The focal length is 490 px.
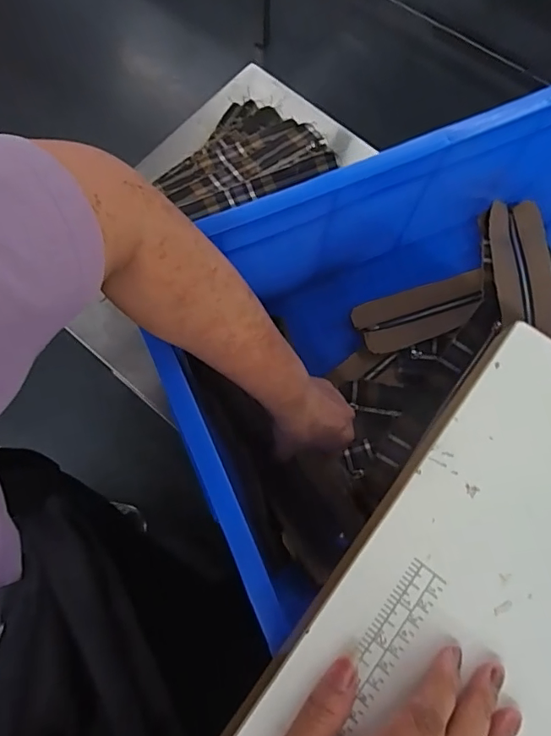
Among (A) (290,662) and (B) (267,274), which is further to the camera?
(B) (267,274)

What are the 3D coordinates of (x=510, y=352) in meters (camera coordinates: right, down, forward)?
(0.158, -0.011, 0.331)

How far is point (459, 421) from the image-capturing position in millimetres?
316

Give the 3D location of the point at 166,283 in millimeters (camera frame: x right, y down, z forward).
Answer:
(-72, -56, 326)

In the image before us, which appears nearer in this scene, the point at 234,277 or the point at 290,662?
the point at 290,662

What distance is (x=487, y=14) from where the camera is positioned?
156.6 centimetres

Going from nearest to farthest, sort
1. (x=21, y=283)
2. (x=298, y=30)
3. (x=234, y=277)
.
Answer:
1. (x=21, y=283)
2. (x=234, y=277)
3. (x=298, y=30)

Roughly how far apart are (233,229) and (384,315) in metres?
0.26

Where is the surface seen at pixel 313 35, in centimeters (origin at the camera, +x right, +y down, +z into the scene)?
(10.7, -92.4, 137.1)

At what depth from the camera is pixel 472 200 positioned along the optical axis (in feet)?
2.02

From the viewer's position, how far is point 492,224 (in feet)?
2.02

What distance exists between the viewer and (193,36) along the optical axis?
169.3 centimetres

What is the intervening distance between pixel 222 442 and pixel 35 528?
0.22 metres

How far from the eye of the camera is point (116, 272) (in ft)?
1.07

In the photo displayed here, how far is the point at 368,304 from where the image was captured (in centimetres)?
61.0

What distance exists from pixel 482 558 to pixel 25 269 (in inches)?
11.56

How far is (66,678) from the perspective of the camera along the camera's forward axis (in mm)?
376

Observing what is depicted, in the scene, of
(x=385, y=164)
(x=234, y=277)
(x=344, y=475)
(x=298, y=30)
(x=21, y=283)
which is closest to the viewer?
(x=21, y=283)

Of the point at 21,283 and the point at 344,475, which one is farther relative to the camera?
the point at 344,475

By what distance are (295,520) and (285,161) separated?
1.349 ft

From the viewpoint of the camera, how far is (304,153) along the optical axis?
1.900 feet

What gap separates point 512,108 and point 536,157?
12.8 cm

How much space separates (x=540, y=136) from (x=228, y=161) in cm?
33.7
